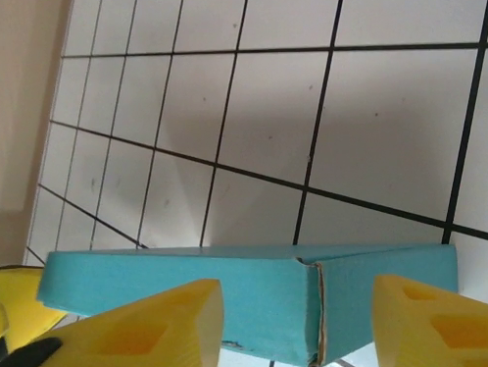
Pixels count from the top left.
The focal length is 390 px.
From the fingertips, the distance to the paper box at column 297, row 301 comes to 0.03 m.
